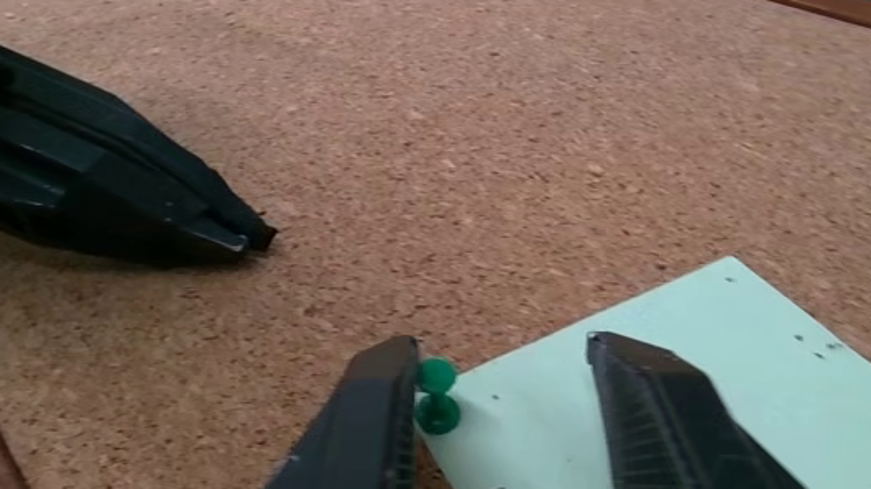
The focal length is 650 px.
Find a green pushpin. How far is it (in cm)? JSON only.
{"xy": [436, 378], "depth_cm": 10.1}
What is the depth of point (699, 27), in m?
0.21
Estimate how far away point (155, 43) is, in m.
0.21
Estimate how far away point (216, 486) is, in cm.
9.9
